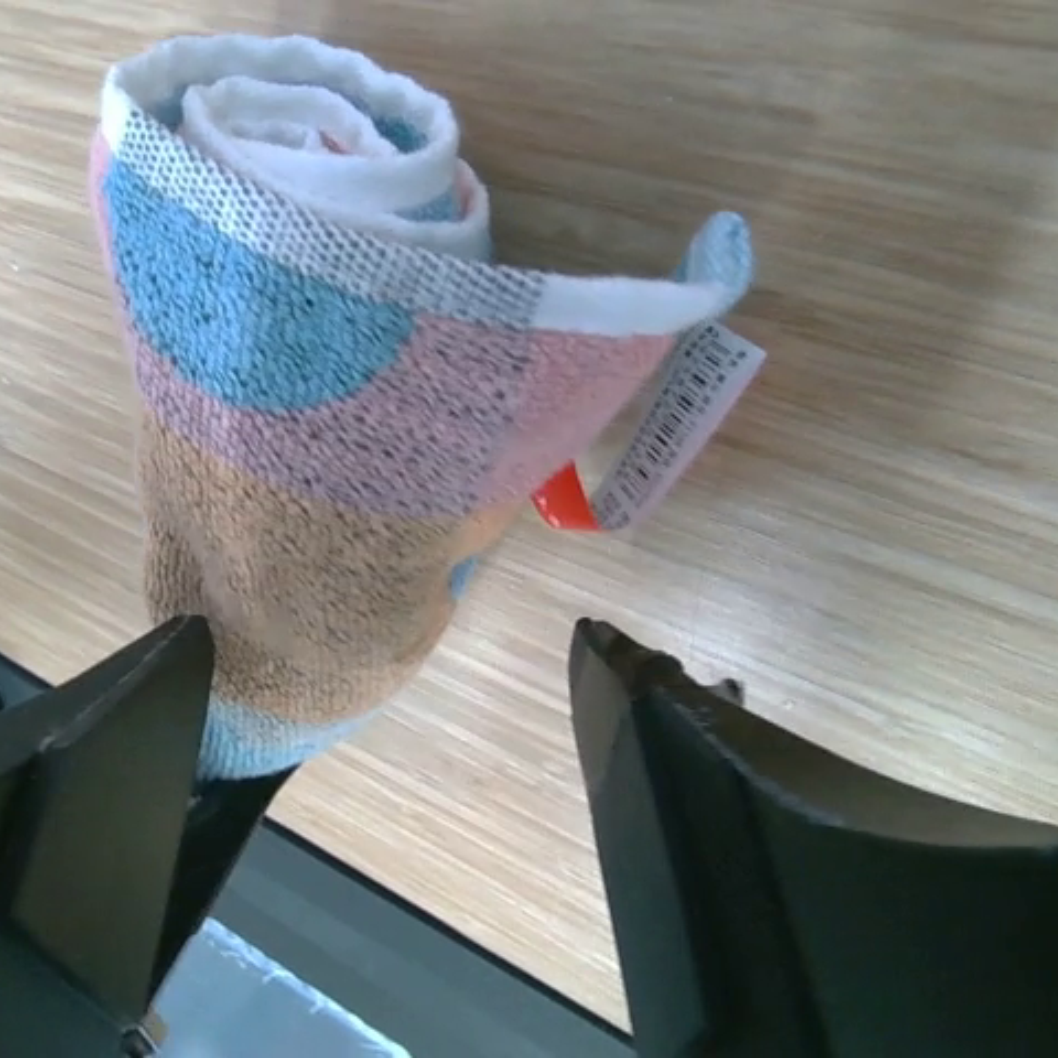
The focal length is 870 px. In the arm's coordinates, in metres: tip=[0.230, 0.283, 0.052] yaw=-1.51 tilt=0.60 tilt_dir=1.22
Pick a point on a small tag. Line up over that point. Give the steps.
Small tag: pixel (715, 364)
Going straight down, the gripper lands at: (495, 515)
Error right in the image ≈ 0.038 m
Error up in the image ≈ 0.050 m
Image right, in the arm's axes = (cos(yaw), sin(yaw)) = (cos(-1.51), sin(-1.51)) = (0.061, -0.998)
Image up, in the arm's axes = (-sin(yaw), cos(yaw)) = (0.998, 0.061)
Move = error right × image right + error up × image up = 0.038 × (0.061, -0.998) + 0.050 × (0.998, 0.061) = (0.052, -0.035) m
Goal = tip + move = (0.230, 0.283) + (0.052, -0.035) = (0.282, 0.248) m
Distance to move = √(0.052² + (-0.035)²) = 0.063 m
Lined up already (within 0.02 m)? 0.063 ≥ 0.02, so no
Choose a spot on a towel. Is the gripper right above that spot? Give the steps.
Towel: pixel (362, 391)
Going straight down, the gripper lands at: (495, 515)
Error right in the image ≈ 0.009 m, after correcting for the viewing angle (in raw pixels, the point is left of the landing spot)
Error up in the image ≈ 0.058 m
Image right, in the arm's axes = (cos(yaw), sin(yaw)) = (cos(-1.51), sin(-1.51)) = (0.061, -0.998)
Image up, in the arm's axes = (-sin(yaw), cos(yaw)) = (0.998, 0.061)
Move = error right × image right + error up × image up = 0.009 × (0.061, -0.998) + 0.058 × (0.998, 0.061) = (0.058, -0.005) m
Goal = tip + move = (0.230, 0.283) + (0.058, -0.005) = (0.288, 0.278) m
Distance to move = √(0.058² + (-0.005)²) = 0.058 m
Lined up (within 0.02 m)? 0.058 ≥ 0.02, so no
